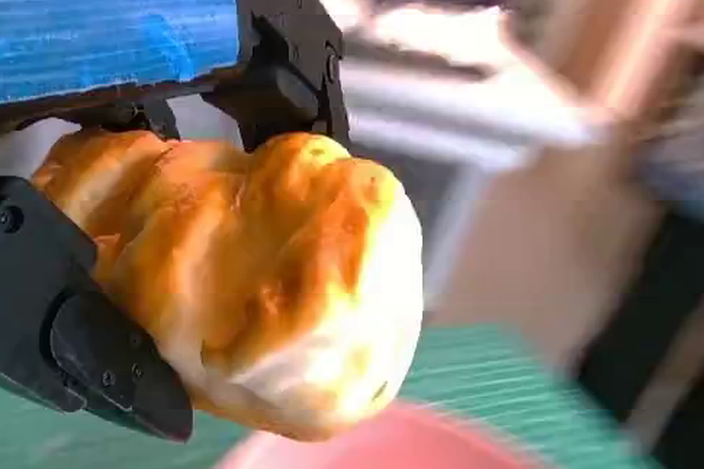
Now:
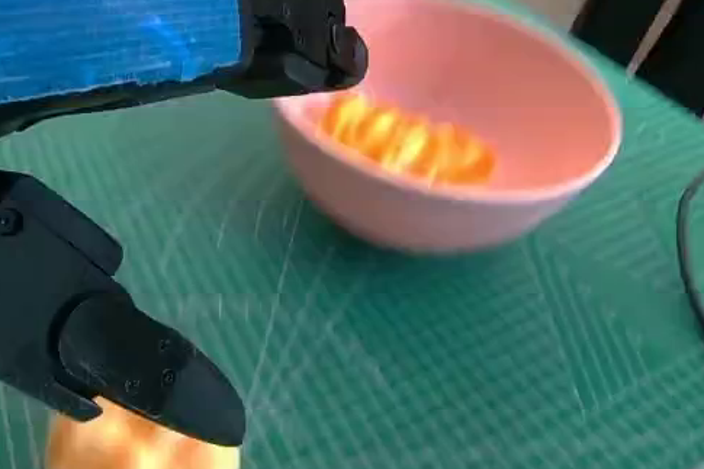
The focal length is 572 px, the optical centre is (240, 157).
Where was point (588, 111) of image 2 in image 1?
out of view
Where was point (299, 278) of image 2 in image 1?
out of view
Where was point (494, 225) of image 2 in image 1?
out of view
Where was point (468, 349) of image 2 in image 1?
out of view
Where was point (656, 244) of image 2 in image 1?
out of view
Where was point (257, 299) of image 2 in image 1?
out of view
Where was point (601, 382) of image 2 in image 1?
out of view
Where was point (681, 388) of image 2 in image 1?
out of view
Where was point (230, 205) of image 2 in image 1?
out of view
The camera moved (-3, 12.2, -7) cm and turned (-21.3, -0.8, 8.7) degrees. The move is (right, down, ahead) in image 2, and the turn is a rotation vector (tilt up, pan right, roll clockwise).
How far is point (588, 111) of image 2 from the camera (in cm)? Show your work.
Same point in image 1: out of view, so can't triangulate
Depth ≈ 32.1 cm
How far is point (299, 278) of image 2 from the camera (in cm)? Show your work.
Same point in image 1: out of view, so can't triangulate
Depth ≈ 32.4 cm
